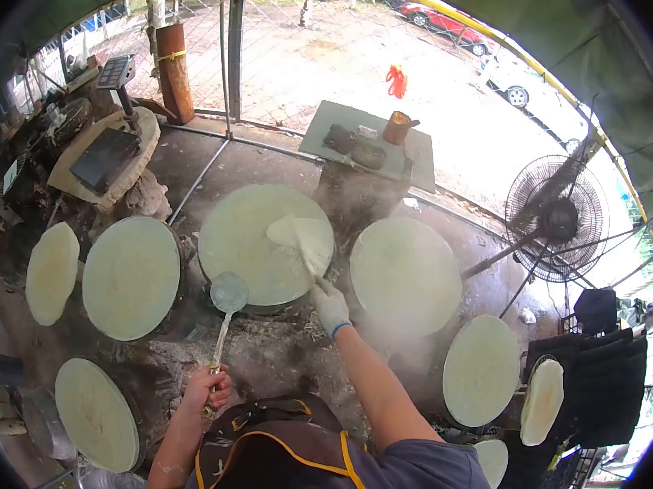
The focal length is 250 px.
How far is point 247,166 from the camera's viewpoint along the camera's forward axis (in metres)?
1.85

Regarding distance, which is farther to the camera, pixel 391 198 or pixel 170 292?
pixel 391 198

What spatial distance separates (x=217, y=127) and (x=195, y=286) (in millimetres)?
1909

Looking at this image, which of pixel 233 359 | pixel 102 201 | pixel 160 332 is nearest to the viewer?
pixel 160 332

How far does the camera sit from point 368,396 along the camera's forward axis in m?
0.37

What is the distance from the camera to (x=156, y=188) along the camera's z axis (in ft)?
3.92

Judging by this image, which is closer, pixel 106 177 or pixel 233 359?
pixel 106 177

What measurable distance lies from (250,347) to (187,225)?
915mm

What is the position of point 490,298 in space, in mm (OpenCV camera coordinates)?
(1374, 448, 1738)

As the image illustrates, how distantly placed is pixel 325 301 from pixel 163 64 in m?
2.72

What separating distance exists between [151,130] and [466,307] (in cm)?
230.7

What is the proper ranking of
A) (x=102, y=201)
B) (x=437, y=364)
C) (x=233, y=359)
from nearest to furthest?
(x=437, y=364) → (x=102, y=201) → (x=233, y=359)

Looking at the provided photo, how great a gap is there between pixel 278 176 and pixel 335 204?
0.96 meters

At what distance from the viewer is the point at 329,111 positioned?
2.839 ft

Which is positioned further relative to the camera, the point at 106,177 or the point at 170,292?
the point at 106,177

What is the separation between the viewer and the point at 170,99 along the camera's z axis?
192.8 cm

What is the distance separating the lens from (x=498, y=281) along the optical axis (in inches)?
73.22

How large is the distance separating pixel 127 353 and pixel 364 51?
235.5 centimetres

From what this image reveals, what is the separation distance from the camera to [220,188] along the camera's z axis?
177.5cm

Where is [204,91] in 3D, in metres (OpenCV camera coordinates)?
(-1.455, -1.851, 2.345)

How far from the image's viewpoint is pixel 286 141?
204.4cm

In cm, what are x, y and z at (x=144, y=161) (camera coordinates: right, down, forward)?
(-83.6, -38.7, 88.1)

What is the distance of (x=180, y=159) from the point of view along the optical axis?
1789 mm
